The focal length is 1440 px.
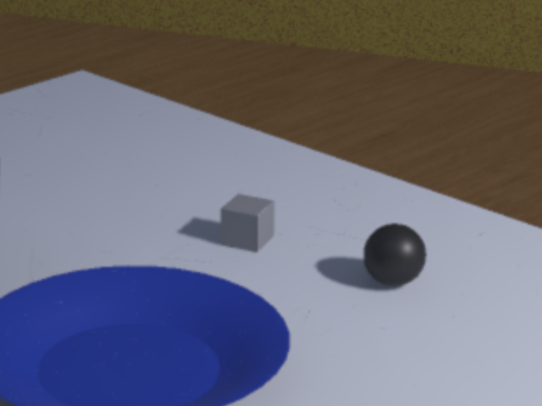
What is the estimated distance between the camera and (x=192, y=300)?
0.859 m

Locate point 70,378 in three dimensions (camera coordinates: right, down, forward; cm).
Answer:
(-11.1, 9.8, 79.1)

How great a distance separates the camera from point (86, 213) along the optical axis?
100.7 centimetres

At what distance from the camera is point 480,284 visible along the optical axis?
0.919 meters

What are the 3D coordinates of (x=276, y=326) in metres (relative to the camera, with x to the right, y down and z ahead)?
(0.003, 0.070, 0.815)

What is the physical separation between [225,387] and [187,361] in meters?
0.042

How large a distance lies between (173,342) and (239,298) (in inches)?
1.90

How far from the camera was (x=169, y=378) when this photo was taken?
794mm

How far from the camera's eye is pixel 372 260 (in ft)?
2.944

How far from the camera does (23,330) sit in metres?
0.824

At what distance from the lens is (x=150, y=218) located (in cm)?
100.1

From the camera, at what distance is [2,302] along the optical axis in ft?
2.730
